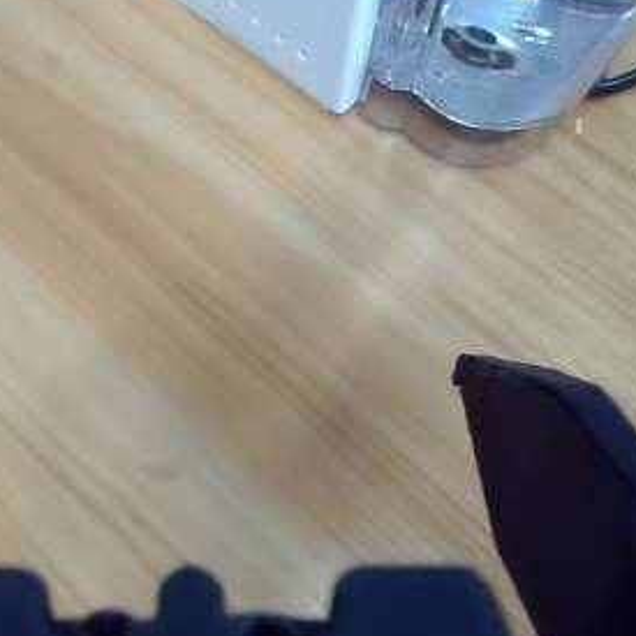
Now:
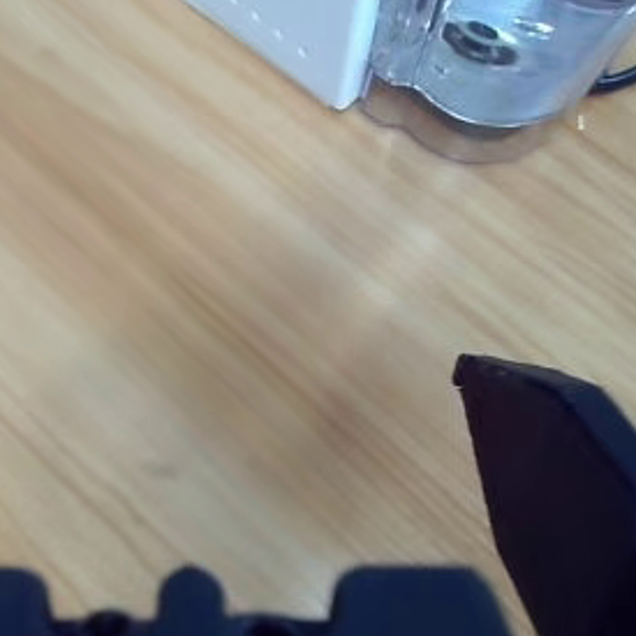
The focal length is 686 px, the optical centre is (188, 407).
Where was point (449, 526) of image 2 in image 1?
[448, 526]
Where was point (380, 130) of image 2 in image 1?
[379, 134]
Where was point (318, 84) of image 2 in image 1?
[317, 88]
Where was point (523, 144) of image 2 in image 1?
[521, 147]
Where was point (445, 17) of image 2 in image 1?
[443, 22]
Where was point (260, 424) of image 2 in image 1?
[260, 425]
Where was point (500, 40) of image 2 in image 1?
[499, 45]
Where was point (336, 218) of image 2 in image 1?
[335, 221]
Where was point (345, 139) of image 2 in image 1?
[344, 143]
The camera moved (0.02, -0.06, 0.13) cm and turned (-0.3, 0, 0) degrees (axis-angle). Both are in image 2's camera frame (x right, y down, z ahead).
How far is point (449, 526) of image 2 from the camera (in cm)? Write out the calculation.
Same point in image 1: (448, 526)
Lens distortion: small
With the camera's turn undone = (448, 526) rotated by (0.3, 0, 0) degrees = (448, 522)
Parallax in y = 522 - 526 = -4 px, too small to triangulate
Estimated depth ≈ 24.2 cm
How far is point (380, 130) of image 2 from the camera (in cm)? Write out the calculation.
Same point in image 1: (379, 134)
Lens distortion: small
With the camera's turn undone = (379, 134) rotated by (0.3, 0, 0) degrees = (379, 130)
Parallax in x = 379 - 380 = -1 px, too small to triangulate
Estimated depth ≈ 27.3 cm
